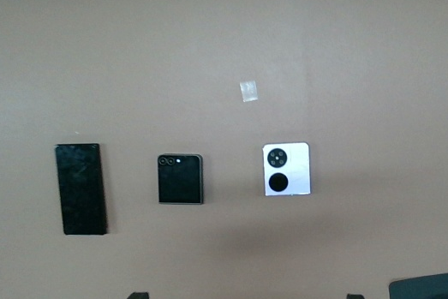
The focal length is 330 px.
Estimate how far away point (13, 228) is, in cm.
57.5
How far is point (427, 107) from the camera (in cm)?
53.1
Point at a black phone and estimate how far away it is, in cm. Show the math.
Location: (77, 159)
Endpoints: (76, 144), (86, 233)
Apparent size = √((86 - 76)² + (233 - 144)²) = 90 px
True size ≈ 15.2 cm
Depth = focal length × true size / apparent size = 330 × 15.2 / 90 = 55.7 cm
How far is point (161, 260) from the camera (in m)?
0.580
